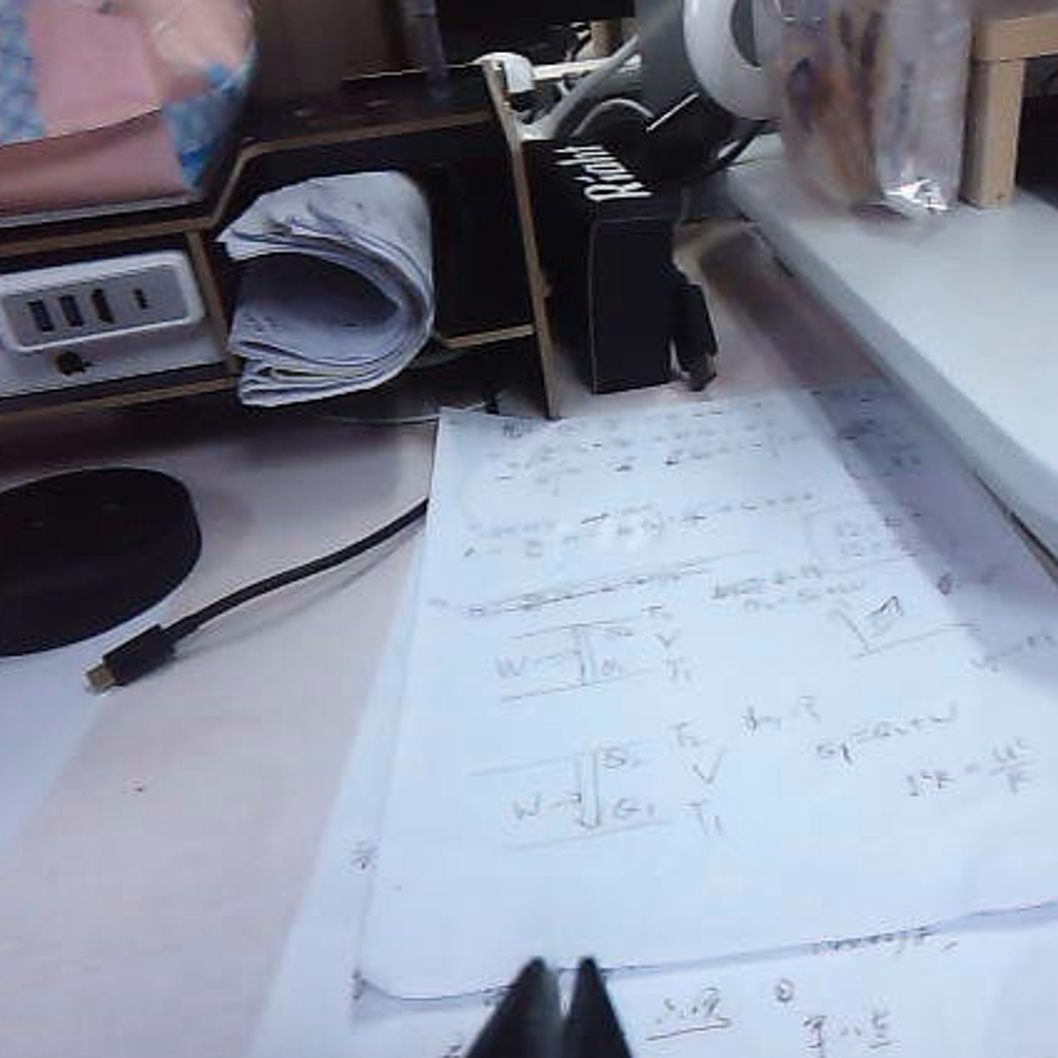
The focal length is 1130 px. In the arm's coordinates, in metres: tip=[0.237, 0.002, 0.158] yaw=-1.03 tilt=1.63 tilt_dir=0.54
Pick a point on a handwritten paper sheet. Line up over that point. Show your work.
Handwritten paper sheet: at (757, 692)
Where the gripper would land: below the picture
Offset right in the picture ≈ 0.018 m
Offset up in the picture ≈ 0.210 m
Picture right, in the arm's axes = (cos(yaw), sin(yaw)) = (cos(-1.03), sin(-1.03)) = (0.515, -0.857)
Picture up, in the arm's axes = (-sin(yaw), cos(yaw)) = (0.857, 0.515)
Move = offset right × picture right + offset up × picture up = 0.018 × (0.515, -0.857) + 0.210 × (0.857, 0.515) = (0.189, 0.093) m
Target = tip + move = (0.237, 0.002) + (0.189, 0.093) = (0.426, 0.095) m
Length of the move = √(0.189² + 0.093²) = 0.211 m
Already lined up (within 0.02 m)? 0.211 ≥ 0.02, so no
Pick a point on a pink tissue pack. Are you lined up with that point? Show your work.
Pink tissue pack: at (76, 76)
Where the gripper would land: below the picture
Offset right in the picture ≈ -0.211 m
Offset up in the picture ≈ 0.368 m
Picture right, in the arm's axes = (cos(yaw), sin(yaw)) = (cos(-1.03), sin(-1.03)) = (0.515, -0.857)
Picture up, in the arm's axes = (-sin(yaw), cos(yaw)) = (0.857, 0.515)
Move = offset right × picture right + offset up × picture up = -0.211 × (0.515, -0.857) + 0.368 × (0.857, 0.515) = (0.207, 0.370) m
Target = tip + move = (0.237, 0.002) + (0.207, 0.370) = (0.444, 0.372) m
Length of the move = √(0.207² + 0.370²) = 0.424 m
Lined up (within 0.02 m)? 0.424 ≥ 0.02, so no
